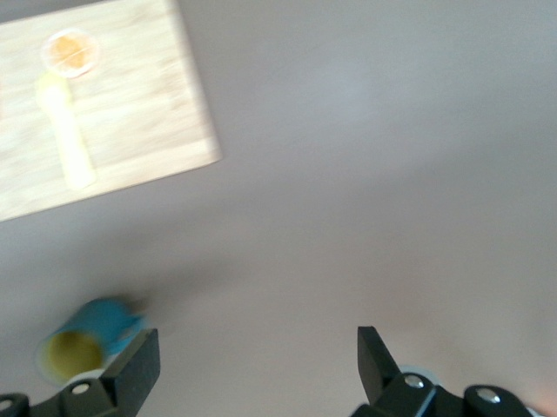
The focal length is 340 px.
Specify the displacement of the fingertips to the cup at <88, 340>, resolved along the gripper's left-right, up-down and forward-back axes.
left: 22.4 cm, down: 12.9 cm and forward: 23.6 cm
